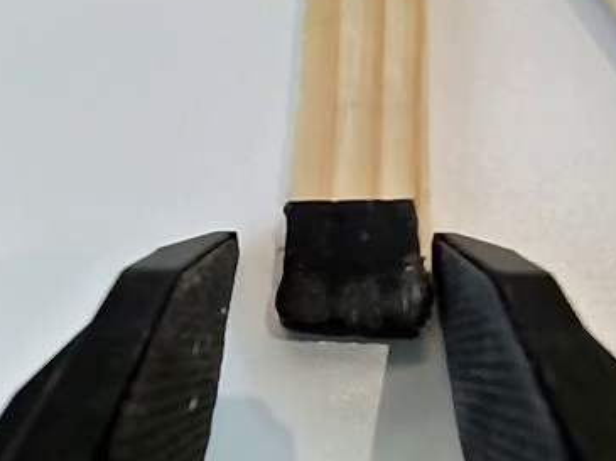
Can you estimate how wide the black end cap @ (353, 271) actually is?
approx. 2.6 cm
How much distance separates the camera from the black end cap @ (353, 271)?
approx. 9.3 cm
